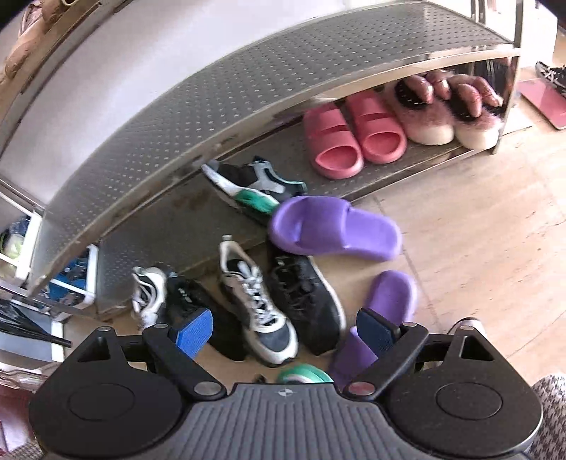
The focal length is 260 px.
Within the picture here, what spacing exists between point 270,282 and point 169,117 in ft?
1.117

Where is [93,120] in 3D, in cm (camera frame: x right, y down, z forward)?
(-44.4, -29.7, 43.2)

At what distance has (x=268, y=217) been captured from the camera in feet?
1.539

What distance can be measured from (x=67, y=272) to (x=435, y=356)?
990mm

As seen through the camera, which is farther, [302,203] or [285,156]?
[285,156]

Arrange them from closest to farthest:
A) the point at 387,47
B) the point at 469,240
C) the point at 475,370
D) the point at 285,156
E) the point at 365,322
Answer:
the point at 475,370 < the point at 365,322 < the point at 387,47 < the point at 469,240 < the point at 285,156

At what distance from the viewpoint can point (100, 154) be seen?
46.6 cm

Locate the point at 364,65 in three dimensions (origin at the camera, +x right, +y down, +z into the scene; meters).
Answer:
(0.105, -0.242, 0.273)

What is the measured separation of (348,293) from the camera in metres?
0.477

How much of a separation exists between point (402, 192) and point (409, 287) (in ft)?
0.708

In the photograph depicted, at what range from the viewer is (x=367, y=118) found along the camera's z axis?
479 mm

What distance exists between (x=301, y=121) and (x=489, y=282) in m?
0.578

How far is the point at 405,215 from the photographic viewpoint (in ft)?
1.619

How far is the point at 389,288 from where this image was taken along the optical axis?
427 mm

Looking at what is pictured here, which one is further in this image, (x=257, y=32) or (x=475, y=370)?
(x=257, y=32)

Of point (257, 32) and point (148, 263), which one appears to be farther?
point (148, 263)

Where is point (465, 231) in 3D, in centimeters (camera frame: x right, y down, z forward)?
(36.2, -3.3, 43.4)

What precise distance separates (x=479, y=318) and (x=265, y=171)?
0.496m

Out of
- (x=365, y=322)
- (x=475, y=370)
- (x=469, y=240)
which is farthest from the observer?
(x=469, y=240)

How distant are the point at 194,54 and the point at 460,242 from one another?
0.657 metres

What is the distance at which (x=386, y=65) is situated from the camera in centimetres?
26.2

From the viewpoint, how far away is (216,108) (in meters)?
0.335

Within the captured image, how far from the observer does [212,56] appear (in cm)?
42.3
